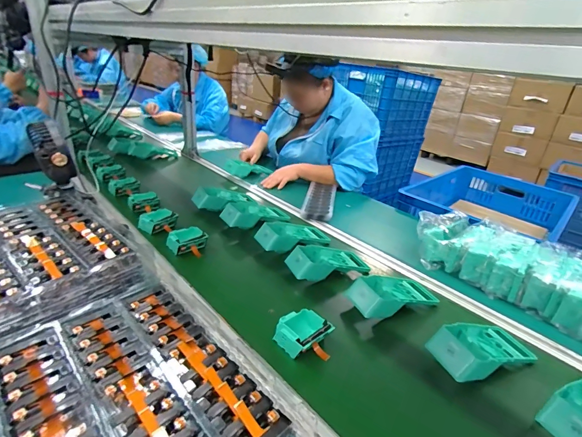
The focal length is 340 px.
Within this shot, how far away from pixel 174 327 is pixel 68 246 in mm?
284

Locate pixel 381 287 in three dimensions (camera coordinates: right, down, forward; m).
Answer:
(0.190, 0.144, 0.700)

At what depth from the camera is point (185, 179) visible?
162.4 cm

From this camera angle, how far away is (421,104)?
2.315 metres

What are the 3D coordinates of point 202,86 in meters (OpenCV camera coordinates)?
(-0.558, -0.842, 2.182)

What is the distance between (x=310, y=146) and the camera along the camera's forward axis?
133.5 cm

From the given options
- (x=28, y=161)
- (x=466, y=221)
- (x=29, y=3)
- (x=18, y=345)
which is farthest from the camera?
(x=28, y=161)

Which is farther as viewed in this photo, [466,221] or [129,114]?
[129,114]

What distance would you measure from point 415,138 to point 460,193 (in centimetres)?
85.9

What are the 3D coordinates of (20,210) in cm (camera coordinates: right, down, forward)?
(-59.9, -1.7, 77.5)

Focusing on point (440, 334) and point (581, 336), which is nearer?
point (440, 334)

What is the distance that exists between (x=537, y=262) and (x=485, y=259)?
0.320 feet

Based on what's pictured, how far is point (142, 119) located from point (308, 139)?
126.7 centimetres

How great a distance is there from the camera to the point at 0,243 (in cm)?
64.7

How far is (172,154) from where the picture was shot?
1565 millimetres

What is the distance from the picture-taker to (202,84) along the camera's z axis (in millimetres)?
2210

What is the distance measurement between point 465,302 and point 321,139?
821mm

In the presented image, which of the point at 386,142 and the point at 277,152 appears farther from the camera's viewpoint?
the point at 386,142

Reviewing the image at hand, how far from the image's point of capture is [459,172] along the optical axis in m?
1.671

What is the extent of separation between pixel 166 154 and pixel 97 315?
110.3 centimetres

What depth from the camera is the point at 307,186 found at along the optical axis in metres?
1.279

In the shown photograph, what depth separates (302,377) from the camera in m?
0.519

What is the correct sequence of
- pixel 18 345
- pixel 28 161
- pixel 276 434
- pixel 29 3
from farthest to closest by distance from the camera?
pixel 28 161
pixel 29 3
pixel 18 345
pixel 276 434
